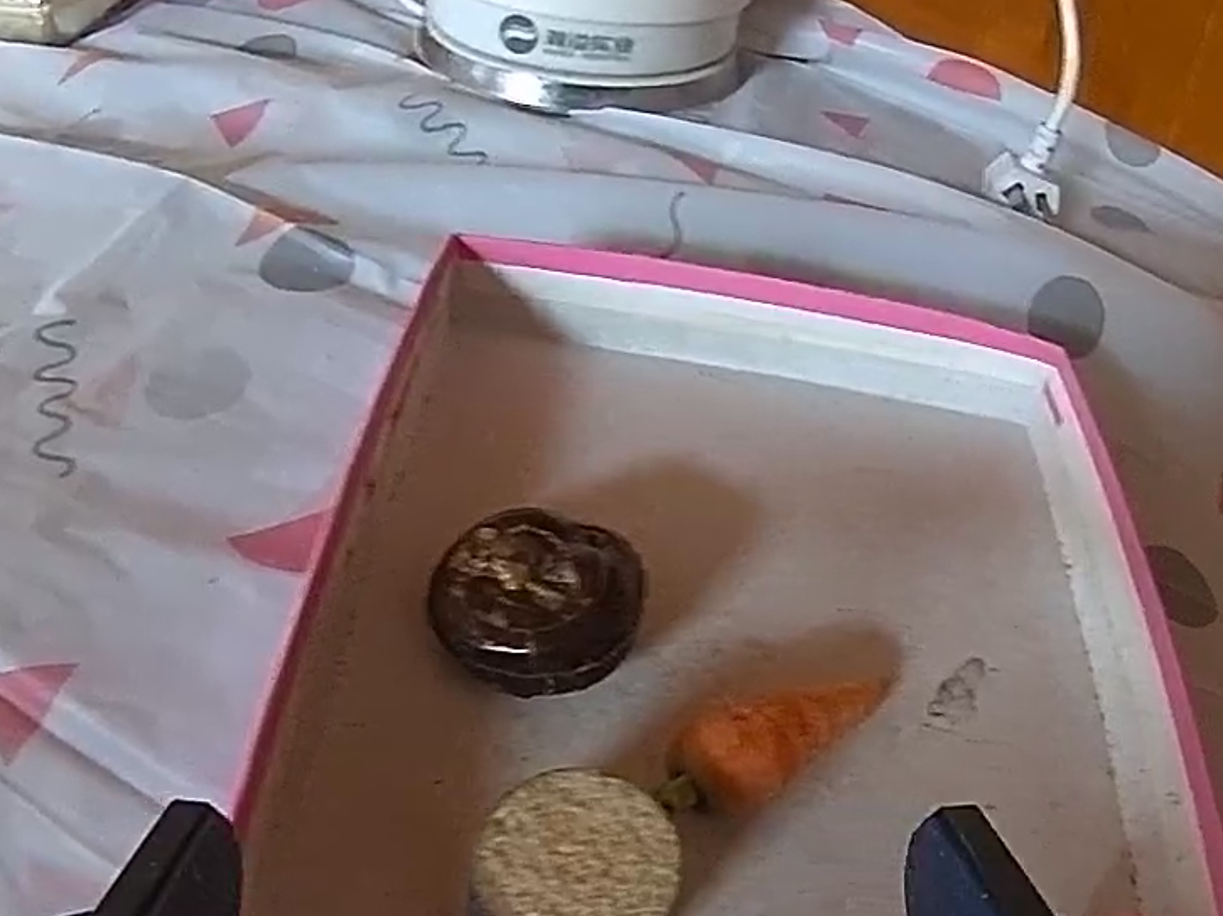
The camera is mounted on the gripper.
If the items were listed from top to bottom as they appear in the image, would the dark round fruit at (537, 603) come after the carrot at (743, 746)?
No

Would the left-right distance between the carrot and the dark round fruit at (537, 603) start shrinking if the carrot rolled toward the left of the picture?
Yes

If the robot must leave behind whichever item appears nearer the bottom of the photo, which of the carrot or the dark round fruit at (537, 603) does it take?
The dark round fruit

If the carrot slid into the dark round fruit at (537, 603), which way would the dark round fruit at (537, 603) get knocked from the camera's view, right or left?
Left

